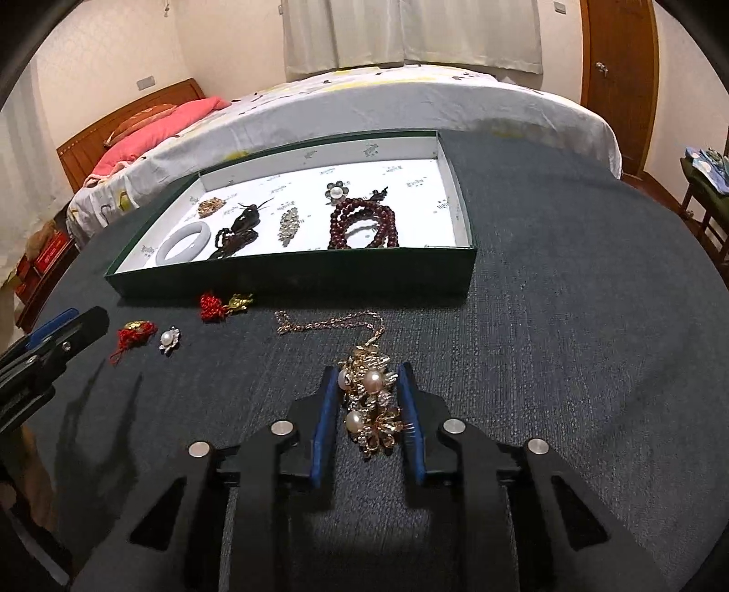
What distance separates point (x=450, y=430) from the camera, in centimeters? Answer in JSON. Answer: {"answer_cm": 7.5}
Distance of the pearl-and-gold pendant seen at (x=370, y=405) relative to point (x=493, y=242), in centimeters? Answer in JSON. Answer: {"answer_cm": 14.1}
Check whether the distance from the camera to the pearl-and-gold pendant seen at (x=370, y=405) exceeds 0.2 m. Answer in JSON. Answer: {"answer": false}
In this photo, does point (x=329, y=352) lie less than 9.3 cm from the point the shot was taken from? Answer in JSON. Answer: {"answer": false}
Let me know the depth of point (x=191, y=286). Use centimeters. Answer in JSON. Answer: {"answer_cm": 17.5}
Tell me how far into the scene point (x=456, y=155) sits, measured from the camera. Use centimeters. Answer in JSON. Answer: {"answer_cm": 29.8}
